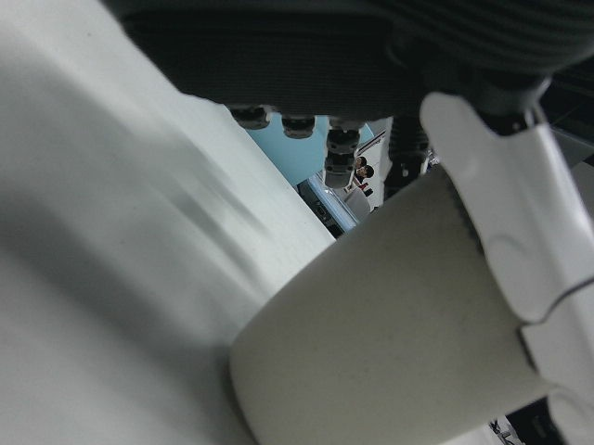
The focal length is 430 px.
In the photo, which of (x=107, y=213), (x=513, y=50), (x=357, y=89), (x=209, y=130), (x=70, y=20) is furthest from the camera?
(x=209, y=130)

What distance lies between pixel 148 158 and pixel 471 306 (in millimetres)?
161

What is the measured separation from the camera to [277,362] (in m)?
0.12

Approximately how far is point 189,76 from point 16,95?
8.8cm

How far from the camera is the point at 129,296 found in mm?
127

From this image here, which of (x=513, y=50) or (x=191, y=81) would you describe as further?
(x=191, y=81)

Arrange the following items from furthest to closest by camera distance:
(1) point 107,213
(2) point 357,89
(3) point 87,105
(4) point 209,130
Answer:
1. (4) point 209,130
2. (3) point 87,105
3. (1) point 107,213
4. (2) point 357,89

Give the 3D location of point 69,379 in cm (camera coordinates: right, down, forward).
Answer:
(-4.9, 3.4, 9.2)

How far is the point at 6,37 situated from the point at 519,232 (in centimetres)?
18.1

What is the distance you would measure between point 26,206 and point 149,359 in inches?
2.06

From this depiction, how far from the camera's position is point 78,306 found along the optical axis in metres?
0.11

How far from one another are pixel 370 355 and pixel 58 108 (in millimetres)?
141

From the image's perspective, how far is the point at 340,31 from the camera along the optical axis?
0.08 meters

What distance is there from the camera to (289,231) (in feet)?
1.19

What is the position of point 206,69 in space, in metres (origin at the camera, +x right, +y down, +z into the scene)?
(-0.018, -0.030, 0.085)

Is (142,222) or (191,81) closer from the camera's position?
(191,81)

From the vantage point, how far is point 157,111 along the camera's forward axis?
255mm

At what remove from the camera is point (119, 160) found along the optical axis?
0.17m

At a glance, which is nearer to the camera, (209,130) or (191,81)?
(191,81)

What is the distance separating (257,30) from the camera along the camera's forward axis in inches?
3.07

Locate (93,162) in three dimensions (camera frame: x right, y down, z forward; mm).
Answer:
(-74, -21, 156)

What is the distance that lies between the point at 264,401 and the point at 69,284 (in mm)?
61

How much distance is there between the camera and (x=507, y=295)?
0.08 m
